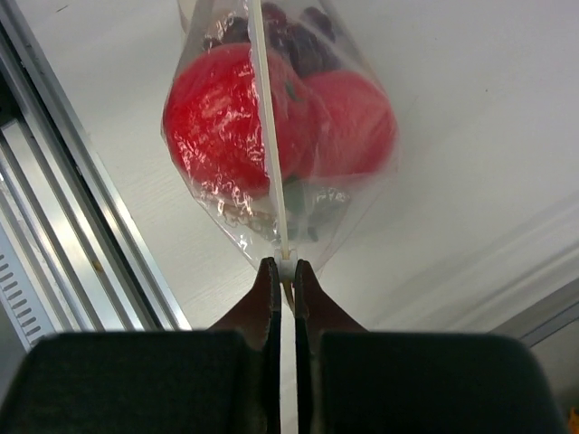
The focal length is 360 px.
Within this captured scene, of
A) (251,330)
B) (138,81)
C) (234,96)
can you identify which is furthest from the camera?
(138,81)

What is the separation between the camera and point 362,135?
0.214m

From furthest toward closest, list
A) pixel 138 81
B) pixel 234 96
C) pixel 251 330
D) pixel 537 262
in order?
pixel 138 81 → pixel 537 262 → pixel 234 96 → pixel 251 330

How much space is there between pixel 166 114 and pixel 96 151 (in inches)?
9.92

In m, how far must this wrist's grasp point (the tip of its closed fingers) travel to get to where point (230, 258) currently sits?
0.225

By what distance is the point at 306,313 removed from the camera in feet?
0.288

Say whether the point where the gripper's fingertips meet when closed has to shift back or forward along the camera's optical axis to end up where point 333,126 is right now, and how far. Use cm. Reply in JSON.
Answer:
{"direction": "forward", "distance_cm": 5.1}

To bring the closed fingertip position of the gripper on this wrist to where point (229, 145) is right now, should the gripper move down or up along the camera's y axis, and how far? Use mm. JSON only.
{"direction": "up", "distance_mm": 56}

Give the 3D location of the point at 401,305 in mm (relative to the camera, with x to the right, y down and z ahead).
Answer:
(107, 84, 352)

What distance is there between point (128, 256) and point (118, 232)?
0.090 feet

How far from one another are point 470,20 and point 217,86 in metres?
0.315

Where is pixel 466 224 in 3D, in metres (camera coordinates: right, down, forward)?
(0.171, 0.004, 0.349)

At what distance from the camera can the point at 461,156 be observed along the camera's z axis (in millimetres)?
350

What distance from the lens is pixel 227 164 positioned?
174mm

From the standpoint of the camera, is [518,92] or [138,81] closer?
[518,92]

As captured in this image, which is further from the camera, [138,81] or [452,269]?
[138,81]

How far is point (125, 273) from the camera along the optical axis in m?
0.373

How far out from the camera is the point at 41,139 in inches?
15.05

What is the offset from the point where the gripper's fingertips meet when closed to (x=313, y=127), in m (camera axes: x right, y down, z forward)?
(0.013, -0.069, 0.040)

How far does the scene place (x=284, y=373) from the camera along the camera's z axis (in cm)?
8.6

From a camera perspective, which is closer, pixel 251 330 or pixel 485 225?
pixel 251 330

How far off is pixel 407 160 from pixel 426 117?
4.7cm

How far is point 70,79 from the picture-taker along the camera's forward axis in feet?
1.249

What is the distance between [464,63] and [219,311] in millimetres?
353

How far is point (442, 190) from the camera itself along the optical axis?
35.1 cm

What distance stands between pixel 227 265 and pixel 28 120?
0.272m

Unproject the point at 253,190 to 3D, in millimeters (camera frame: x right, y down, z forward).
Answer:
(-19, -15, 174)
